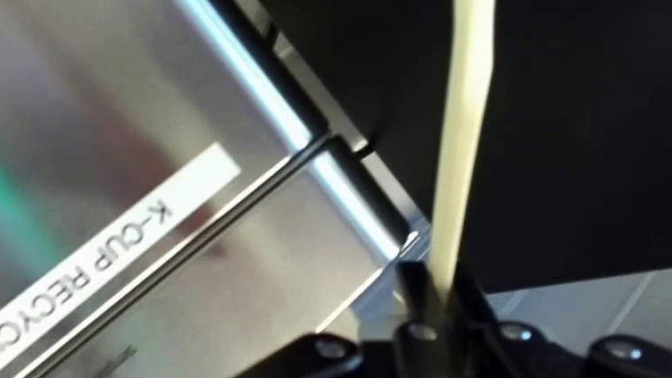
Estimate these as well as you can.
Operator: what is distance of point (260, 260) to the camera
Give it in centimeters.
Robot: About 19.7 centimeters.
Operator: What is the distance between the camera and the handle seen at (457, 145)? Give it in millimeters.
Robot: The camera is 127 millimeters from the handle seen at (457, 145).
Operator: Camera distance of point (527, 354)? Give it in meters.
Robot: I'd say 0.120 meters.
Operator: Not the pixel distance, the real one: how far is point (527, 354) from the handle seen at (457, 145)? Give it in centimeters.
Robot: Roughly 4.1 centimeters in a straight line.
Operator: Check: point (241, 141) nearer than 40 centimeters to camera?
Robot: yes
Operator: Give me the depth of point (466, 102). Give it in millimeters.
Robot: It's 123 millimeters away.
